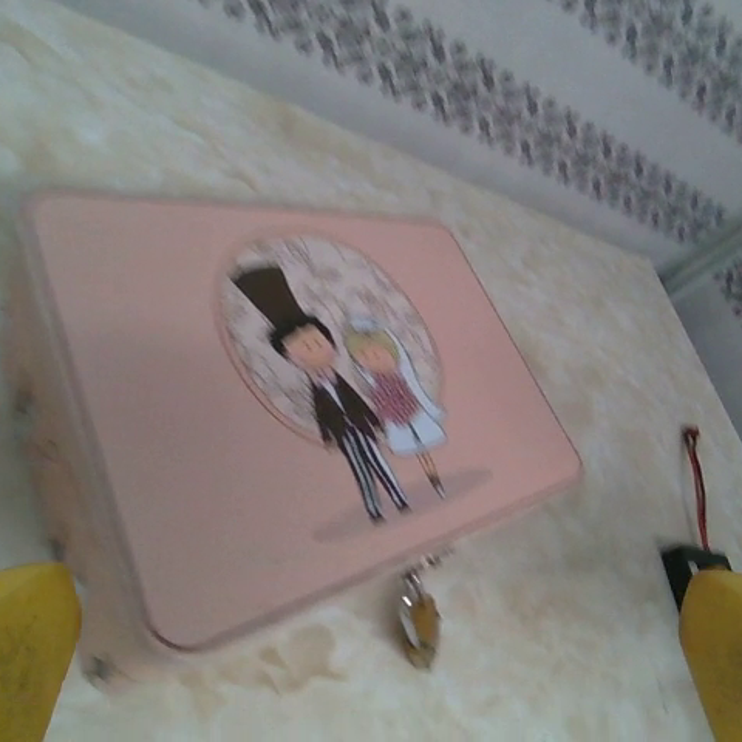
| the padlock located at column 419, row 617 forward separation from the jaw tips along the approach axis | 0.149 m. |
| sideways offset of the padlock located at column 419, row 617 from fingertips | Right 0.020 m. |
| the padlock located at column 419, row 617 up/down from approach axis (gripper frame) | Down 0.168 m. |
